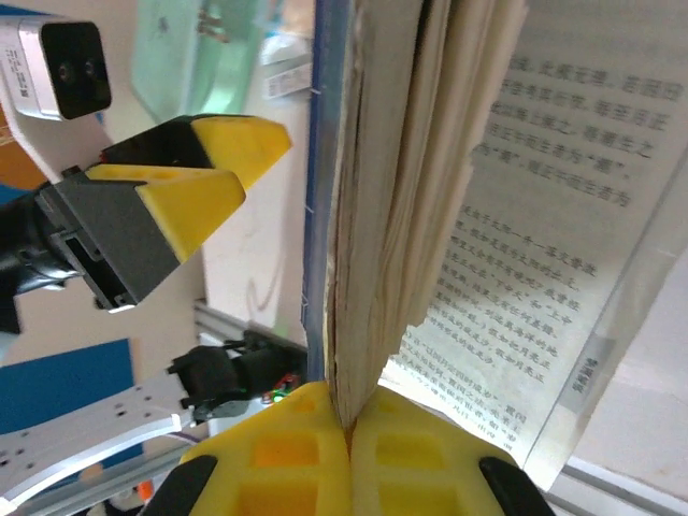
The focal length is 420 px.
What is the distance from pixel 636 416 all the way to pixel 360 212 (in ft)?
0.977

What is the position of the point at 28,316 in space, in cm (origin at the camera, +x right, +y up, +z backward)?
(-48.8, -9.1, -65.0)

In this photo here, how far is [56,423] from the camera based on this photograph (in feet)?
1.451

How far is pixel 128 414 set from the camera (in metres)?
0.459

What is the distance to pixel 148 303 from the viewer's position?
0.780m

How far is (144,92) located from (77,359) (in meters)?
0.448

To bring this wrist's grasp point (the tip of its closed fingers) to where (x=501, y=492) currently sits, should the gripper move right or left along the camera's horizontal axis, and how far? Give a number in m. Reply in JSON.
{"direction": "right", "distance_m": 0.020}

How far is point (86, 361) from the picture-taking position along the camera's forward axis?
27.95 inches

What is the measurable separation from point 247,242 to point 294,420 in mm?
583

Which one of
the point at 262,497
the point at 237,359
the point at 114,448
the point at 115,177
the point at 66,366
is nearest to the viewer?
the point at 262,497

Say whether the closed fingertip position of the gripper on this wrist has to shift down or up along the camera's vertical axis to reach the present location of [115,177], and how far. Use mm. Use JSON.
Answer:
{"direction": "up", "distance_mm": 66}

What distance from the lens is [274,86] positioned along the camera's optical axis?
50.1 cm

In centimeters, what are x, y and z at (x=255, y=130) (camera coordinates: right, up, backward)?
(-5.3, 7.8, -25.9)

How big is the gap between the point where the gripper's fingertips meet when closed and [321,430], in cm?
2.3

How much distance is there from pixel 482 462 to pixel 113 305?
0.184m

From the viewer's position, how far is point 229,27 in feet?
1.653

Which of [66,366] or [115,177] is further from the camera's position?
[66,366]

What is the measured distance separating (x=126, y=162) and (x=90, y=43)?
6.0 centimetres

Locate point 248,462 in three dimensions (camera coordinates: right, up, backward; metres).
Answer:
(-0.014, -0.031, -0.064)

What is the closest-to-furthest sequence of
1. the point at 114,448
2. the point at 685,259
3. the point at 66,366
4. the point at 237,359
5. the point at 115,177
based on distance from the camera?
the point at 115,177, the point at 685,259, the point at 114,448, the point at 237,359, the point at 66,366

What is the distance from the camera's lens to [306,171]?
492mm

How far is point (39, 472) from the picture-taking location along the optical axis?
0.409 meters

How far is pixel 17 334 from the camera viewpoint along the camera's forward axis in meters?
0.268

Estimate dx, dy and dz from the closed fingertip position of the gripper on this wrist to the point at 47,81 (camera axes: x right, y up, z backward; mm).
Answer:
(-134, 114, -95)

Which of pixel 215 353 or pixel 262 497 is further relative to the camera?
pixel 215 353

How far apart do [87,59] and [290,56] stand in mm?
311

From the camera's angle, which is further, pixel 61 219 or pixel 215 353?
pixel 215 353
